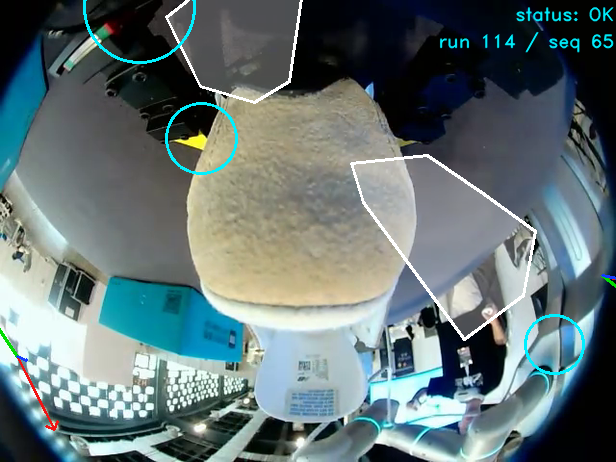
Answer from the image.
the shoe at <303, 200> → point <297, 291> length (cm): 2.2
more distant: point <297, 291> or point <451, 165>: point <451, 165>
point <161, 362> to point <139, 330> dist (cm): 679.8
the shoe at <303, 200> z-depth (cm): 5.0
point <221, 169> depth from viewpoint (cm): 5.6
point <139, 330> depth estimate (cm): 28.5
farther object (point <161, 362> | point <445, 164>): point <161, 362>
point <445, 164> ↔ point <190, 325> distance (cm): 45.6
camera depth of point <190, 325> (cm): 32.1
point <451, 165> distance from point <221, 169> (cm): 18.4
